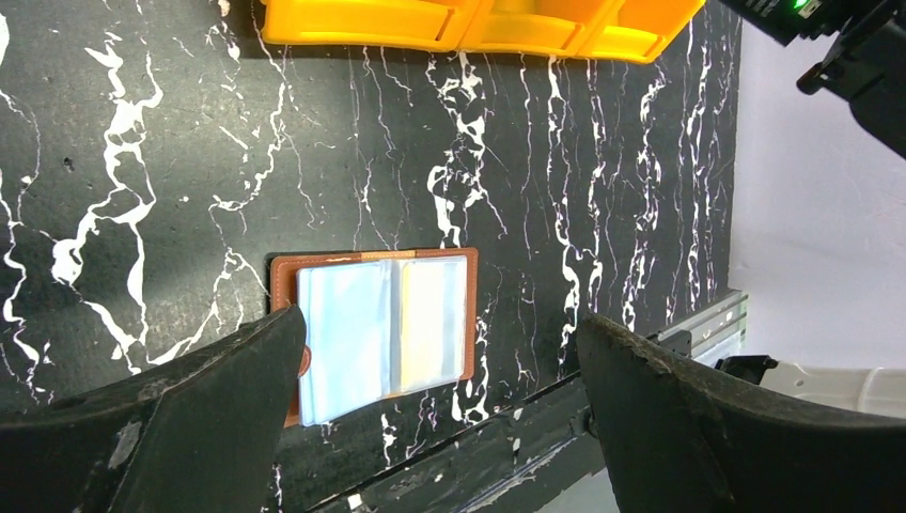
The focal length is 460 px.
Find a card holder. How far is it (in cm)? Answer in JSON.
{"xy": [432, 280], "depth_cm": 33.2}
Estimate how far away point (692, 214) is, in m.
0.590
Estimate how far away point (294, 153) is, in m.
0.268
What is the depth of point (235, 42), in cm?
24.2
